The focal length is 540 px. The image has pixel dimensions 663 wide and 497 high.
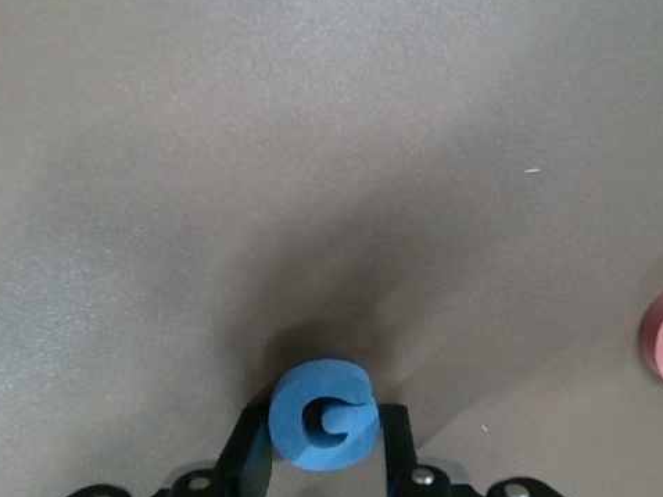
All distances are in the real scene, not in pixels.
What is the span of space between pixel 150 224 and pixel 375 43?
7.6 cm

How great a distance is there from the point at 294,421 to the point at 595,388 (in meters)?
0.091

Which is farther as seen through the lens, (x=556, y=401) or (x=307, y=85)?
(x=556, y=401)

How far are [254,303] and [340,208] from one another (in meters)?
0.036

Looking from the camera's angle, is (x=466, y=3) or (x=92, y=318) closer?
(x=466, y=3)

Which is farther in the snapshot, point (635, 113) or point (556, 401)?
point (556, 401)

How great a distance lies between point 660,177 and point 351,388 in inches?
4.09

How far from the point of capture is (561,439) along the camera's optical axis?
6.41 inches

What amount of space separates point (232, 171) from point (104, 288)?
4.9cm

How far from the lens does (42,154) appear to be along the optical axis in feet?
0.467

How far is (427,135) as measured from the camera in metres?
0.141

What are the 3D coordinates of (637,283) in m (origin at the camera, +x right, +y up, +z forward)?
(0.089, -0.010, 0.151)

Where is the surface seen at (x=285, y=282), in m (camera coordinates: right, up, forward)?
(-0.013, -0.009, 0.151)

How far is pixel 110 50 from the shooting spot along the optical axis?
0.446 ft

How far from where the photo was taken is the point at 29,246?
14.8cm

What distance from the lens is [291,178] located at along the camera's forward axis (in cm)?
14.3

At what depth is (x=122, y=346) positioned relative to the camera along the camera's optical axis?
0.510 ft

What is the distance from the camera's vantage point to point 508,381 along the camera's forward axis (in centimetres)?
15.8

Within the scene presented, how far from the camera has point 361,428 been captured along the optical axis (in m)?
0.151

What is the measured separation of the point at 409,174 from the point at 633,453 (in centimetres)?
11.4

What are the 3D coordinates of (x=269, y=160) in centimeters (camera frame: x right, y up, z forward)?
(-1.6, 2.3, 14.2)
